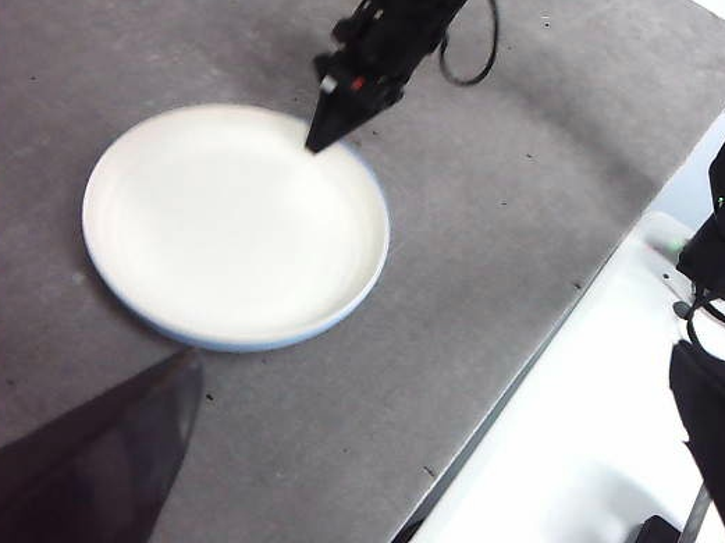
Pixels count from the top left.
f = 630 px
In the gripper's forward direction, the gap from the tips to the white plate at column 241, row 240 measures 35.7 centimeters.
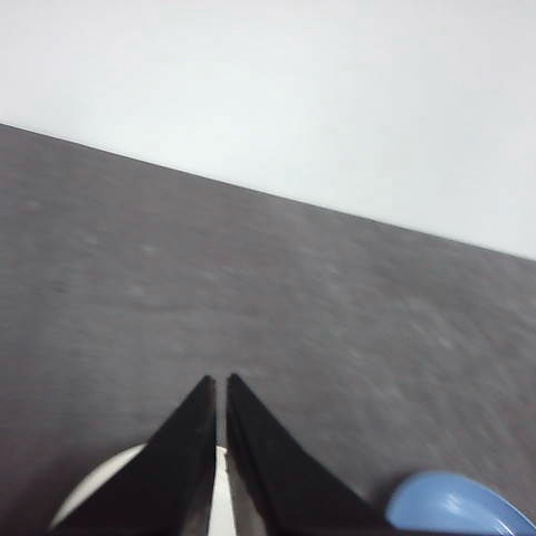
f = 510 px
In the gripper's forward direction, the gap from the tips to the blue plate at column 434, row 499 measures 25.2 centimeters.
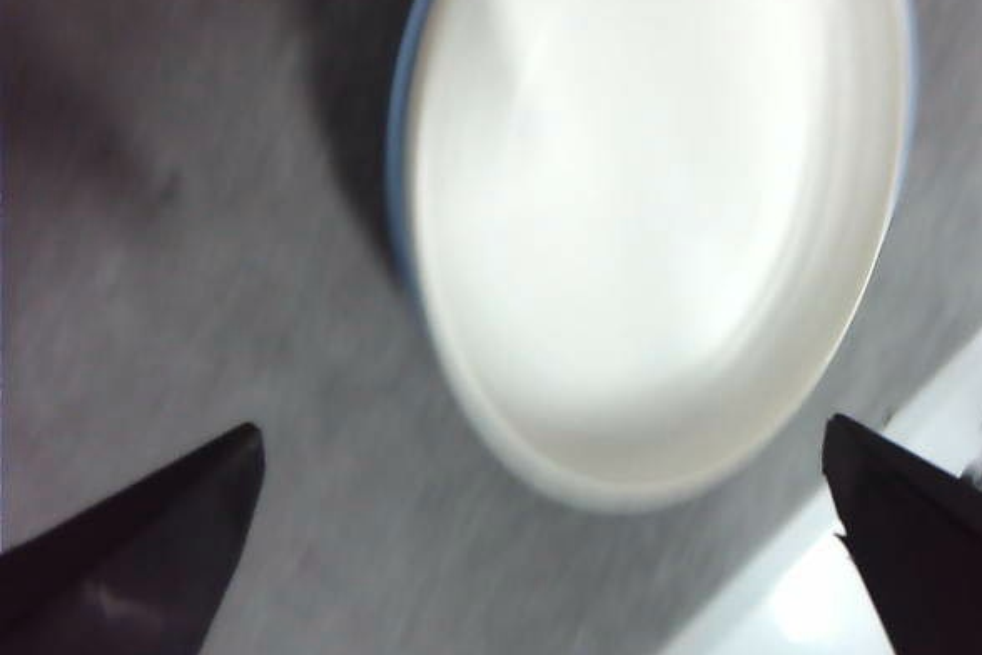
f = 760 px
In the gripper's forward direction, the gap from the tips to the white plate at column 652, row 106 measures 13.0 centimeters.
